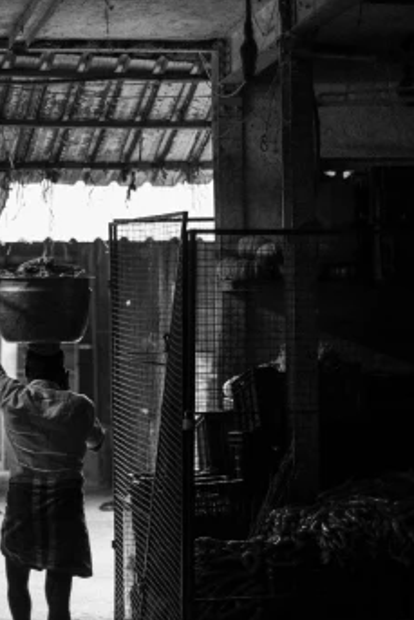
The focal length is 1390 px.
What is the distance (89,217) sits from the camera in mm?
13630

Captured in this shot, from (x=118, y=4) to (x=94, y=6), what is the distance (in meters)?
0.19

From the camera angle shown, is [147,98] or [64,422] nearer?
[64,422]

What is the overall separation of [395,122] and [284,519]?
4.74 meters

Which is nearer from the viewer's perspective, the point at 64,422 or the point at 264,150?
the point at 64,422

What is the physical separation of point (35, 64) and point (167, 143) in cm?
207

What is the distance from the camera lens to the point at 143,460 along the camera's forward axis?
8.67 metres

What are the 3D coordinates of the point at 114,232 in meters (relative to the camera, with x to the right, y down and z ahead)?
(-0.56, -0.47, 8.47)

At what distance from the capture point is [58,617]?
8.07 m

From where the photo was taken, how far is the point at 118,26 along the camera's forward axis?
10114mm

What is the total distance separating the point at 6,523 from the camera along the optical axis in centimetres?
823

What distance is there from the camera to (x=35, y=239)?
1464cm

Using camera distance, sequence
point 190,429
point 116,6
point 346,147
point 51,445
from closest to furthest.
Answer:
point 190,429
point 51,445
point 116,6
point 346,147

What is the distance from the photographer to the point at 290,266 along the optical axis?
8.43 metres

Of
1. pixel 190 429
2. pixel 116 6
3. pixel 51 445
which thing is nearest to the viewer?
pixel 190 429

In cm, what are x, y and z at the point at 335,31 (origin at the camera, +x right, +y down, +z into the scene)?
(89, -193, 971)

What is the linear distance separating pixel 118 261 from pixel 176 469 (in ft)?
6.56

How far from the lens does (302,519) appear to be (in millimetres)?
7531

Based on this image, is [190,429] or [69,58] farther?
[69,58]

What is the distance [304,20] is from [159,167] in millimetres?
4239

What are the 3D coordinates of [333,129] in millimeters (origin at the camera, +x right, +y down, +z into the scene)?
(1020, -1462, 11316)

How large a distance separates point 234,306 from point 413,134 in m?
2.45

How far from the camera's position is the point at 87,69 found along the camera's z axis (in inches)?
429
